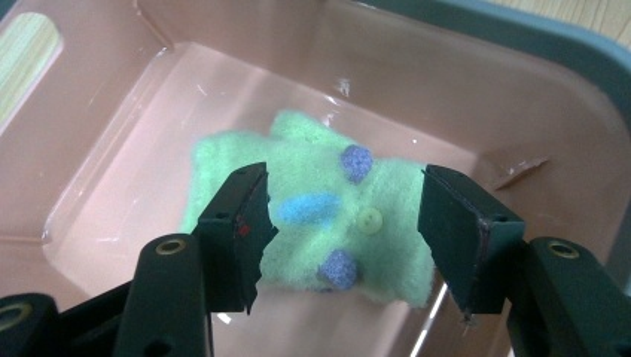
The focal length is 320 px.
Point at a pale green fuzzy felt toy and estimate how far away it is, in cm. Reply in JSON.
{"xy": [347, 244], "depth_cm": 13.5}
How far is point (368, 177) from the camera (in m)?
0.135
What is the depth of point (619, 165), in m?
0.091
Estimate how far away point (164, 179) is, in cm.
20.4
